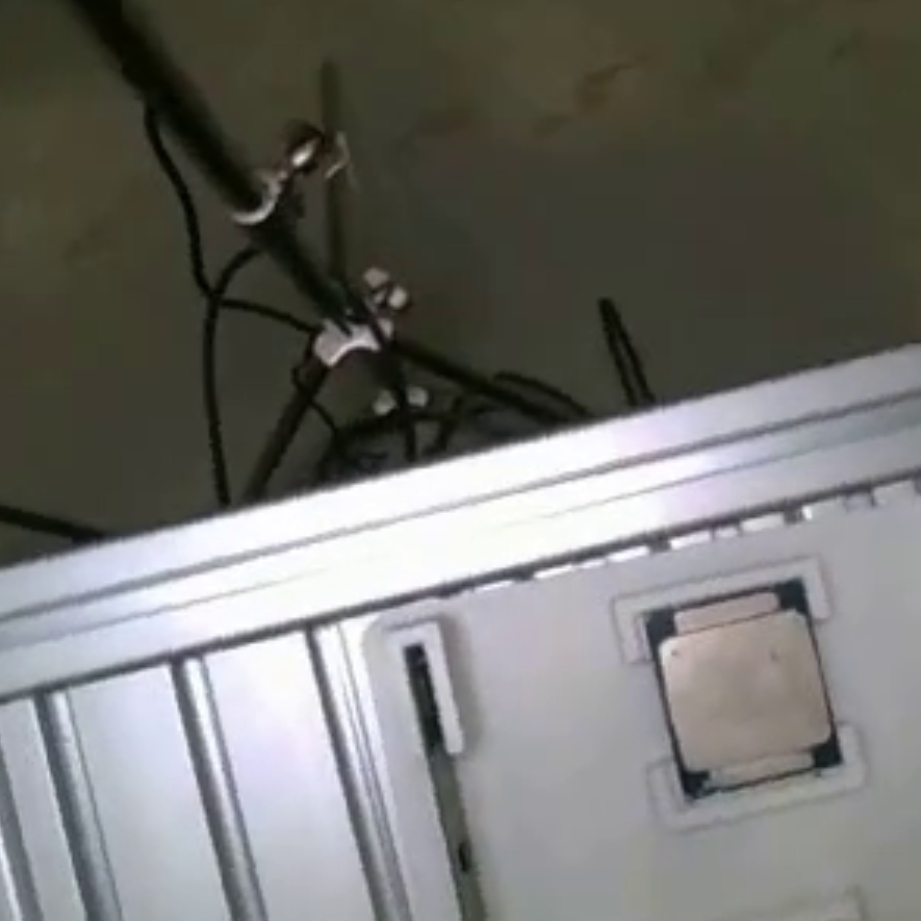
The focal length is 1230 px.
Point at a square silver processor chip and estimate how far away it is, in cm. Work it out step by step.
Location: (735, 657)
Edge pixels: (722, 598), (763, 778)
Size in pixels = √((763 − 722)² + (778 − 598)²) = 185 px
Physical size ≈ 5.0 cm
Distance = focal length × physical size / size in pixels = 1230 × 5.0 / 185 = 33.2 cm
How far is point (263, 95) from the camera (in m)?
1.23
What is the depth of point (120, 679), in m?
0.35
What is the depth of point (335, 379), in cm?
104.9
